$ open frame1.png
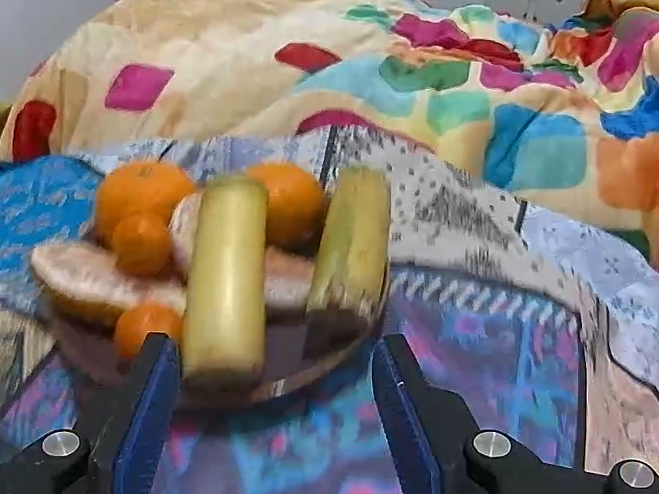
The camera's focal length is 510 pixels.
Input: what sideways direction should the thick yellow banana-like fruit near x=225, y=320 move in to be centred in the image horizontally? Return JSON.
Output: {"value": "right"}
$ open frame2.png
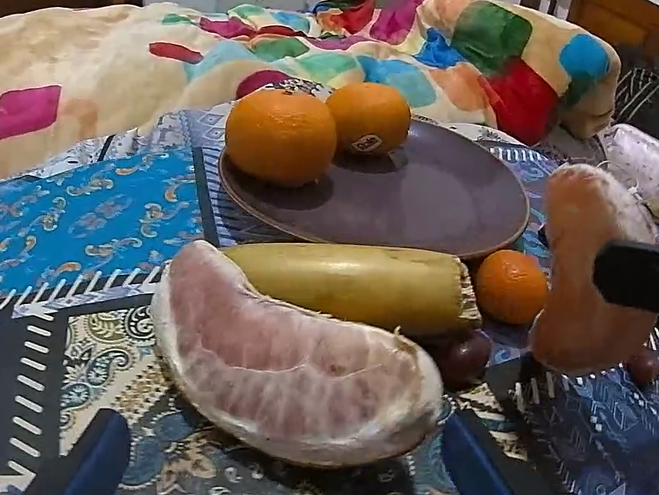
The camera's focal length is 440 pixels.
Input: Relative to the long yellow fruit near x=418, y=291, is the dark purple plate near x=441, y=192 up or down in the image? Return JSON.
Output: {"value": "up"}
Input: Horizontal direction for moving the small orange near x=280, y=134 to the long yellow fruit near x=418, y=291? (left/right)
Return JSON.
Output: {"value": "right"}
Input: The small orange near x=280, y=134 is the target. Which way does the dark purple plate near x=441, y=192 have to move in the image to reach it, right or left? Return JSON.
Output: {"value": "left"}
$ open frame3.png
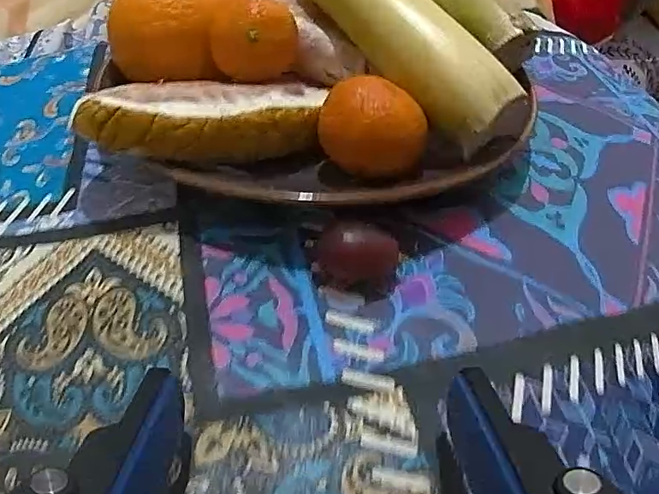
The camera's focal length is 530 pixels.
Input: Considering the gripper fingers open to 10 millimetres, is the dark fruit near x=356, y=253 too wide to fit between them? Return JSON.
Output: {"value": true}
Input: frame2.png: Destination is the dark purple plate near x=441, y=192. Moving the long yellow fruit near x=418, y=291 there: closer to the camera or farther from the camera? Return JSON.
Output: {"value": "farther"}
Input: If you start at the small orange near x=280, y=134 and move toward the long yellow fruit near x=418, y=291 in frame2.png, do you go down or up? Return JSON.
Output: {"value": "down"}
